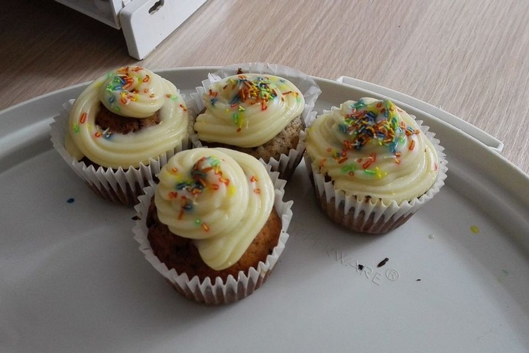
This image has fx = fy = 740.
**Question:** Do you think the cupcake seen at <214, 224> or the spot at <436, 179> is closer to the camera? Tell me briefly.
**Answer:** The cupcake seen at <214, 224>, by the look of it.

**Question:** The spot at <76, 48> is further than the white paper cupcake liner seen at <216, 284> by how much (cm)? Tell me briefly.
**Answer:** It's 15.5 cm farther away.

**Question:** Give me the range from the camera to the white frosting swirl seen at <372, 151>. (in cm) Tell me briefly.
**Answer:** The white frosting swirl seen at <372, 151> sits about 34.8 cm away.

**Question:** Looking at this photo, what's the depth of the spot at <86, 152> (cm)? Tell me briefly.
**Answer:** 36.1 cm.

**Question:** Camera distance of the spot at <161, 124> (cm)? Tell me briefly.
**Answer:** Looks like 36.8 cm.

